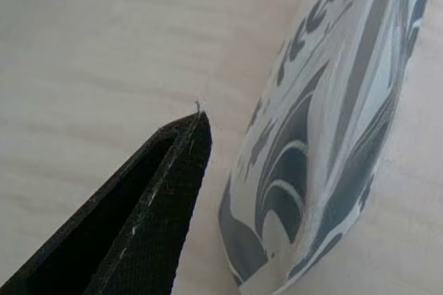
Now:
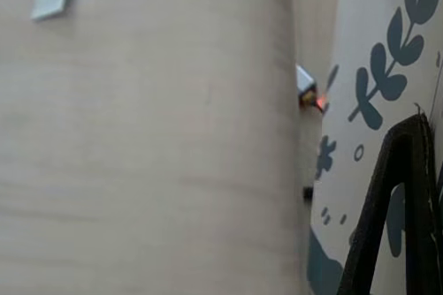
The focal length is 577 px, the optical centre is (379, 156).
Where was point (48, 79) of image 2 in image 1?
out of view
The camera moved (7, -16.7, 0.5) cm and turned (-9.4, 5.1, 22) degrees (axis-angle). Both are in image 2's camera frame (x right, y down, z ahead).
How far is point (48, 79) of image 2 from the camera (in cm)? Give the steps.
Match in image 1: out of view, so can't triangulate
Depth by eye ≈ 23.3 cm
